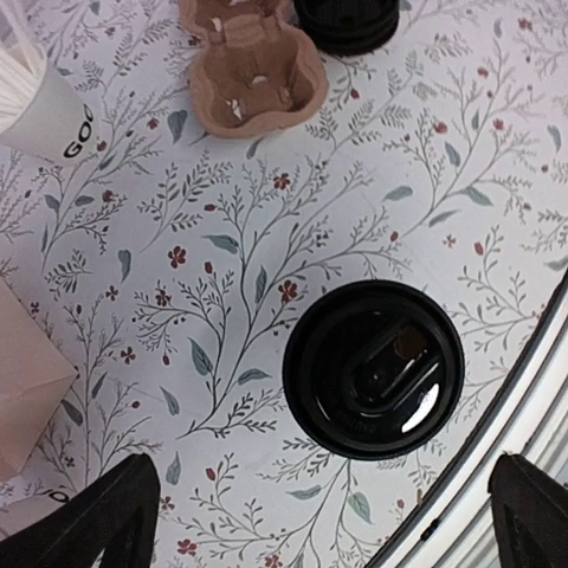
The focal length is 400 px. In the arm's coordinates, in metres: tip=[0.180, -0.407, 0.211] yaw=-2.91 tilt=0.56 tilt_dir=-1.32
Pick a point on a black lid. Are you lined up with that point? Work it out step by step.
Black lid: at (372, 375)
Spot straight below the gripper: (327, 414)
Gap right in the picture ≈ 0.020 m
Gap up in the picture ≈ 0.017 m
Picture right, in the arm's axes = (cos(yaw), sin(yaw)) = (cos(-2.91), sin(-2.91)) = (-0.973, -0.230)
Picture up, in the arm's axes = (-sin(yaw), cos(yaw)) = (0.230, -0.973)
Move = gap right · picture right + gap up · picture up = 0.020 · (-0.973, -0.230) + 0.017 · (0.230, -0.973) = (-0.016, -0.021) m
Target = tip + move = (0.180, -0.407) + (-0.016, -0.021) = (0.164, -0.428) m
Length of the move = √((-0.016)² + (-0.021)²) = 0.026 m
Lined up (within 0.02 m)? 0.026 ≥ 0.02, so no
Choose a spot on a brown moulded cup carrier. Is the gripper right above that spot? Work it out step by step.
Brown moulded cup carrier: at (259, 82)
Spot straight below the gripper: (327, 414)
Gap right in the picture ≈ -0.058 m
Gap up in the picture ≈ 0.249 m
Picture right, in the arm's axes = (cos(yaw), sin(yaw)) = (cos(-2.91), sin(-2.91)) = (-0.973, -0.230)
Picture up, in the arm's axes = (-sin(yaw), cos(yaw)) = (0.230, -0.973)
Move = gap right · picture right + gap up · picture up = -0.058 · (-0.973, -0.230) + 0.249 · (0.230, -0.973) = (0.114, -0.229) m
Target = tip + move = (0.180, -0.407) + (0.114, -0.229) = (0.294, -0.636) m
Length of the move = √(0.114² + (-0.229)²) = 0.256 m
Lined up (within 0.02 m)? 0.256 ≥ 0.02, so no
